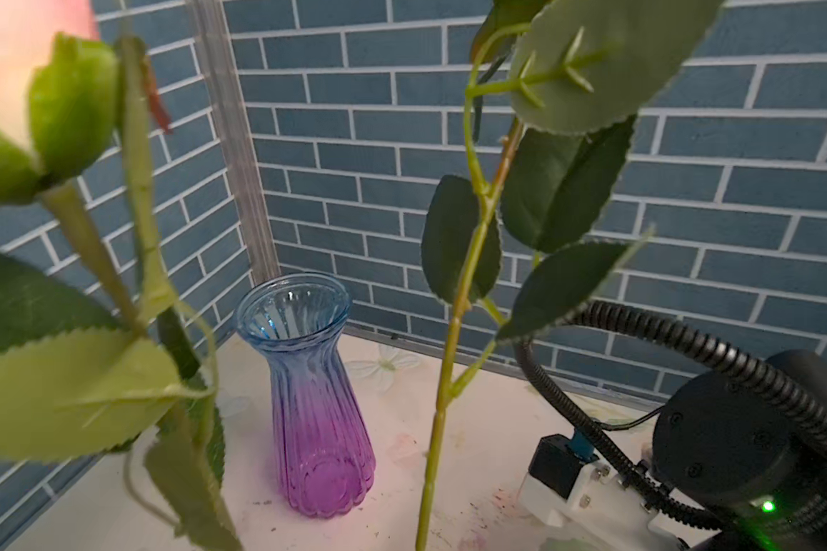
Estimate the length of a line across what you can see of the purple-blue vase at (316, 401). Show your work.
Actual span ≈ 23.4 cm
Edge pixels: (284, 276), (346, 513)
Span in pixels = sqrt((346 - 284)^2 + (513 - 276)^2) = 245 px
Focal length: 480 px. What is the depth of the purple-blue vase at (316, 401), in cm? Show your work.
Distance = focal length * actual span / span in pixels = 480 * 23.4 / 245 = 45.8 cm
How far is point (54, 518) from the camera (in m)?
0.535
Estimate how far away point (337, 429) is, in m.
0.451
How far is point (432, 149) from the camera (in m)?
0.587
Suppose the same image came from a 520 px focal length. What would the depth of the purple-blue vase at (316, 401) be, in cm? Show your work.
Distance = focal length * actual span / span in pixels = 520 * 23.4 / 245 = 49.7 cm
